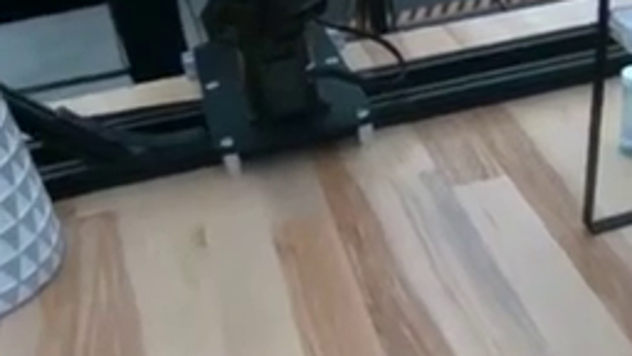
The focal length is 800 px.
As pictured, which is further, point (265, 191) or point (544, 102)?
point (544, 102)

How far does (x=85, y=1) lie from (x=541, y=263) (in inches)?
26.16

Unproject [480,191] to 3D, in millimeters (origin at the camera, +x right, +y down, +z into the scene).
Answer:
(118, 10, 565)

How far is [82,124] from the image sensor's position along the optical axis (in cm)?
62.7

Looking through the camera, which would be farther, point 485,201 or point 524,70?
point 524,70

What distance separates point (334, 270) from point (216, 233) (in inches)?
3.96

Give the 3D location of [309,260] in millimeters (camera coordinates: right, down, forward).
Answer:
(-3, 55, 528)

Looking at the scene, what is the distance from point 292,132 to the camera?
0.634 meters

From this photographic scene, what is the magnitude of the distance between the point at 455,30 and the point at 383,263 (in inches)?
14.00

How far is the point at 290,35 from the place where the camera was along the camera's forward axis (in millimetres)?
606

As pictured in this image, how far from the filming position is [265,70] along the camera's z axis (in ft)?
2.038

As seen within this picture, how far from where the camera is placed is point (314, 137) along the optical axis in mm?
637

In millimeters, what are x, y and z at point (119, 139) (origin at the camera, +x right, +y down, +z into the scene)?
(-147, -27, 640)

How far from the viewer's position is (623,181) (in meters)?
0.550

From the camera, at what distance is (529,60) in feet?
2.308

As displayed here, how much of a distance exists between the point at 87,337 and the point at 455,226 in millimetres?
244

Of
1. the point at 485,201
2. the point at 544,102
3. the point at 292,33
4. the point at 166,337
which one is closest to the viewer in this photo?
the point at 166,337

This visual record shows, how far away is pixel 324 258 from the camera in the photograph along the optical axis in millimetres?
528

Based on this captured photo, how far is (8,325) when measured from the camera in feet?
1.706

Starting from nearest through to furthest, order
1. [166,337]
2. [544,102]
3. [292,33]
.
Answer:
[166,337], [292,33], [544,102]

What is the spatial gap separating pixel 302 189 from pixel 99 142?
15.6 centimetres

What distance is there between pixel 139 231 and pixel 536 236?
0.280 metres

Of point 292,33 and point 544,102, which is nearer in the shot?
point 292,33
